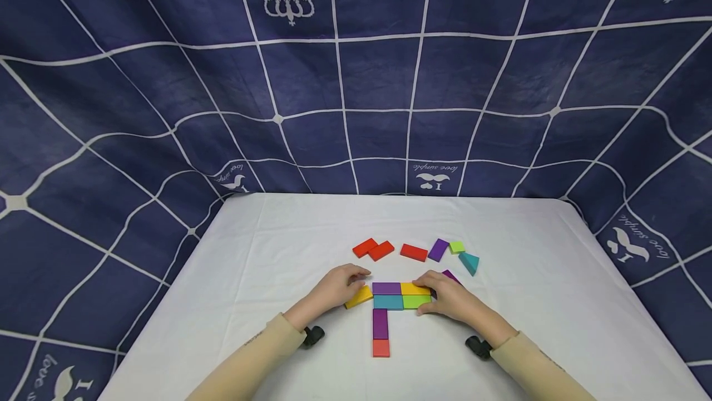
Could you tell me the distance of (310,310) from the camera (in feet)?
1.392

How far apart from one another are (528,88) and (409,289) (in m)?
0.495

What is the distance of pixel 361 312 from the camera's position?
0.518m

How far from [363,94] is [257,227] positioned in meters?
0.463

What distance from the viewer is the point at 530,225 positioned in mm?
667

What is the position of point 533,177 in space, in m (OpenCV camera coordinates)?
(0.452, -0.067, 0.669)

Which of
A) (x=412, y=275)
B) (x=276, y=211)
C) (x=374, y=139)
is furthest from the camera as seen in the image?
(x=276, y=211)

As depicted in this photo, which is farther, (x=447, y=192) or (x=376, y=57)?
(x=447, y=192)

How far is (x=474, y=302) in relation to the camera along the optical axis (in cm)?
44.4

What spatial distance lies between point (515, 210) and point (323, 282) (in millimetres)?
572

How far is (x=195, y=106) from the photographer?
1.892 ft

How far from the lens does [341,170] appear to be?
2.348 ft

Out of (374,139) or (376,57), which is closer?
(376,57)

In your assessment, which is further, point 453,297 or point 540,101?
point 540,101

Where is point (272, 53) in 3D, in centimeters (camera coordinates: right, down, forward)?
(-17.2, -31.7, 49.6)

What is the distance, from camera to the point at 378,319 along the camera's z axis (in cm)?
50.6

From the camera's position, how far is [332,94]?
0.563 metres

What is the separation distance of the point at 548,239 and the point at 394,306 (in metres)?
0.430

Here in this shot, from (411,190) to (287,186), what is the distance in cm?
38.3

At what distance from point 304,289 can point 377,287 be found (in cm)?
16.0

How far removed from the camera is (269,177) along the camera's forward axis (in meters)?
0.771

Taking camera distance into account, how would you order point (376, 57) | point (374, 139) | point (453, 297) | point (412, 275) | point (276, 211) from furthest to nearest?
point (276, 211)
point (374, 139)
point (412, 275)
point (376, 57)
point (453, 297)

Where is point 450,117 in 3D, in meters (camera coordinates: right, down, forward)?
(0.204, -0.210, 0.583)
